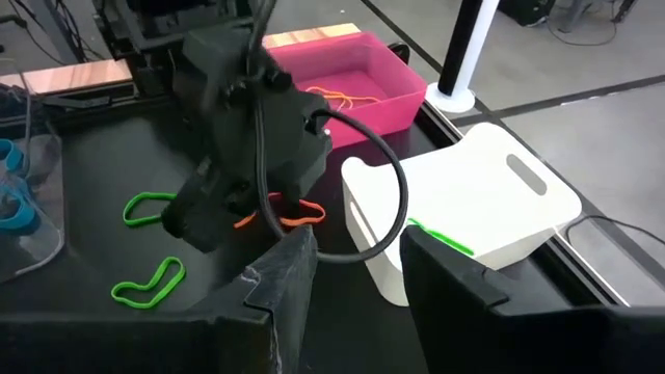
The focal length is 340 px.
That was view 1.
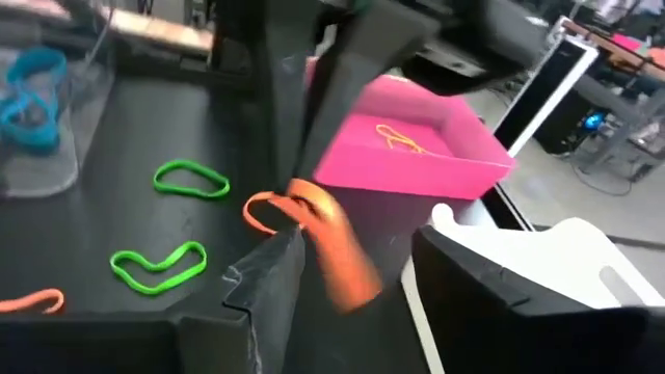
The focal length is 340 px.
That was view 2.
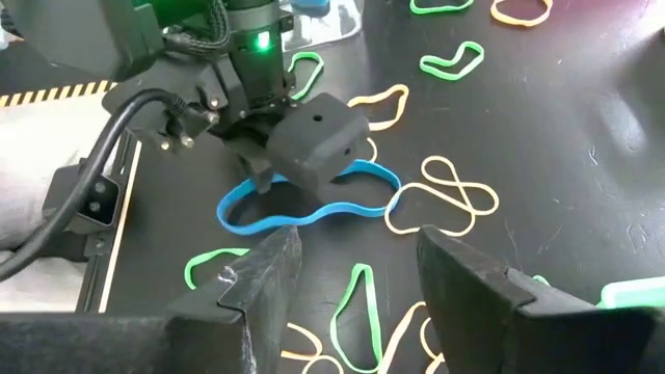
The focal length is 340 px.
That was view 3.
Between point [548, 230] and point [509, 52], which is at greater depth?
Point [509, 52]
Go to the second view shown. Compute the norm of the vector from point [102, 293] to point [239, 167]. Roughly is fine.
Around 0.17 m
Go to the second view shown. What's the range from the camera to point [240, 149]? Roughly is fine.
Around 0.39 m
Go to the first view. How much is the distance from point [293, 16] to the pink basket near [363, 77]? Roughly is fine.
Around 2.52 m
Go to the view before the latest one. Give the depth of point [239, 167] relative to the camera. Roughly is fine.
Around 0.36 m
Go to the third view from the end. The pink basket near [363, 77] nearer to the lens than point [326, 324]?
No
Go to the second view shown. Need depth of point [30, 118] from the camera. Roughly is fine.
Around 0.31 m
